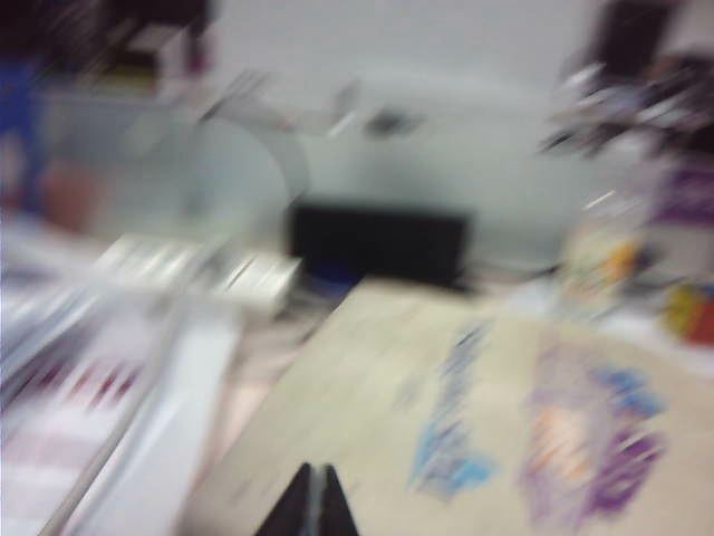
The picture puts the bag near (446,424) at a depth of 35.0 centimeters.
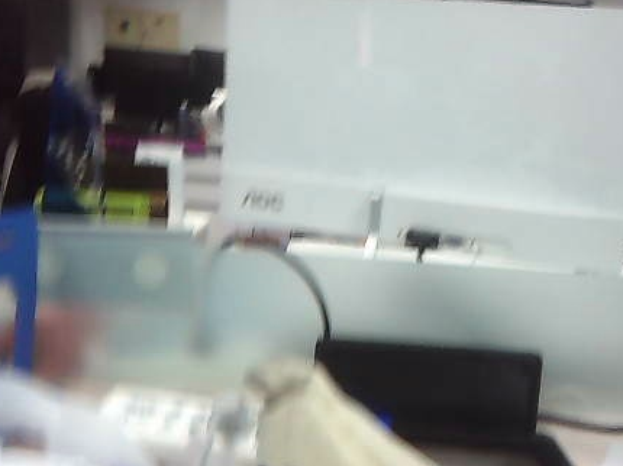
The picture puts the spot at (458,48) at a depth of 80.1 centimeters.
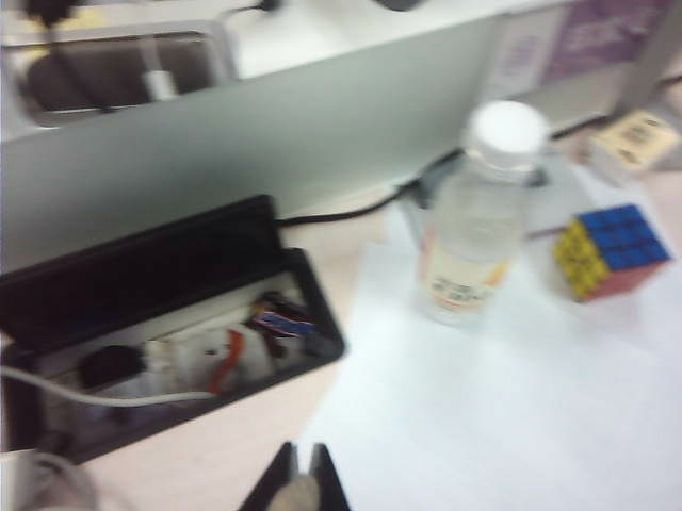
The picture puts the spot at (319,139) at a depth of 40.0 centimeters.
